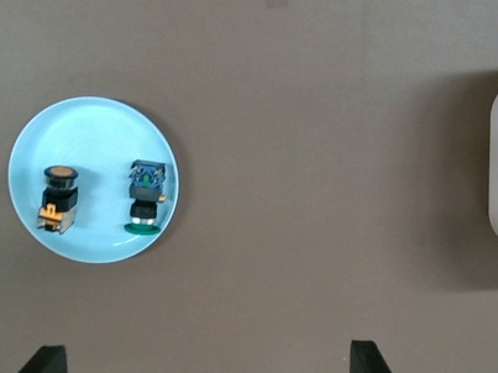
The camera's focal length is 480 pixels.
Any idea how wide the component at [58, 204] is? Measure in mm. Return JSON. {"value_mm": 34}
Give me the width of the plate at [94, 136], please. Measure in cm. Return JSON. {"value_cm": 18.4}
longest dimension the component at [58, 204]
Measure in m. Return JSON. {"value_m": 0.072}
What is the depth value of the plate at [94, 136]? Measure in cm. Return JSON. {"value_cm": 52.6}
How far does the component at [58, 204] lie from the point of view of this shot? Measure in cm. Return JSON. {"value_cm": 50.5}
